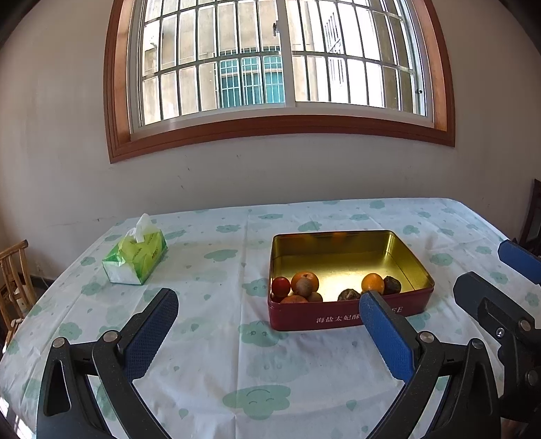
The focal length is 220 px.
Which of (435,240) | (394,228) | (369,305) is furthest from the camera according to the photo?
(394,228)

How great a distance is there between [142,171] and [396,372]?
0.93 meters

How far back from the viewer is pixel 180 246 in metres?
0.48

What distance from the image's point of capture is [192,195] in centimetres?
79.3

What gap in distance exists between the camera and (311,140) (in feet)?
2.38

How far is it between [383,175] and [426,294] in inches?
25.91

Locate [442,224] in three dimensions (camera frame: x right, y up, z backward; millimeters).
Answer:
(509, -10, -486)

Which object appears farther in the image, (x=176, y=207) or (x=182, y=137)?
(x=176, y=207)

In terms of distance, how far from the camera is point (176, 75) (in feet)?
2.61

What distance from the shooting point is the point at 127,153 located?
2.324ft

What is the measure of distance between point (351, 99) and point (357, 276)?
88.9cm

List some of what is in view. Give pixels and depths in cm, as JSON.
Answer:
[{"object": "tissue pack", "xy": [136, 258], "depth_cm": 34.6}, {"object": "larger orange", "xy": [314, 280], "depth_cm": 30.6}, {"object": "tomato", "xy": [280, 286], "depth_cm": 30.3}]

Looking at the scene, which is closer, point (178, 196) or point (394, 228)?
point (394, 228)

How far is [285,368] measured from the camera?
20.2cm

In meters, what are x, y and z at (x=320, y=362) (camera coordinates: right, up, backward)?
(0.059, -0.165, -0.204)

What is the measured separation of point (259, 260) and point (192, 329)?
0.632 ft

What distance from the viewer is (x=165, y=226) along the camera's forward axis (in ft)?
1.93

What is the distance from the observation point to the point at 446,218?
1.726 feet
